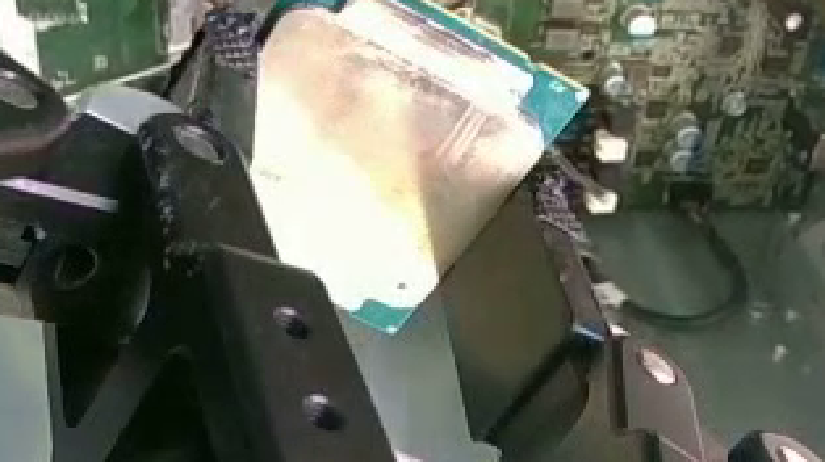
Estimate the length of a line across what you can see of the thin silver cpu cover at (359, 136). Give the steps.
Actual span ≈ 3.8 cm
Opposite edges: (261, 78), (491, 216)
Span in the image = √((491 - 261)² + (216 - 78)²) = 268 px
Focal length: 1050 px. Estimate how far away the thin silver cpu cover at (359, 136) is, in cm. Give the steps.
Depth = focal length × actual span / span in the image = 1050 × 3.8 / 268 = 14.9 cm
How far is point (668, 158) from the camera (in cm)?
33.7
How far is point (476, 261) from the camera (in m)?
0.149
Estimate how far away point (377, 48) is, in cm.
13.8
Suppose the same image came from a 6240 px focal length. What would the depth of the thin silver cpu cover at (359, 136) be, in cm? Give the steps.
Depth = focal length × actual span / span in the image = 6240 × 3.8 / 268 = 88.5 cm
